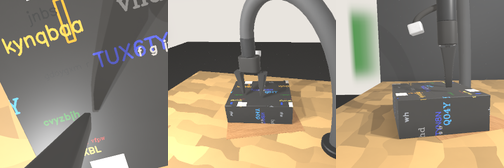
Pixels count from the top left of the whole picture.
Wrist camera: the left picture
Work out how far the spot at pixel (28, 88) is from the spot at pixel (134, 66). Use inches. It comes to 4 inches.
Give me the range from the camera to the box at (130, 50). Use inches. 5 inches.
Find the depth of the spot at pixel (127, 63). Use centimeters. The camera is 14 centimeters from the spot at pixel (127, 63).
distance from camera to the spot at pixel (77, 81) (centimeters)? That's 15 centimeters.
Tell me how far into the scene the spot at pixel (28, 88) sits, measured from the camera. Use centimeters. It's 16 centimeters away.
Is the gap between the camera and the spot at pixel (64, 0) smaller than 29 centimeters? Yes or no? yes
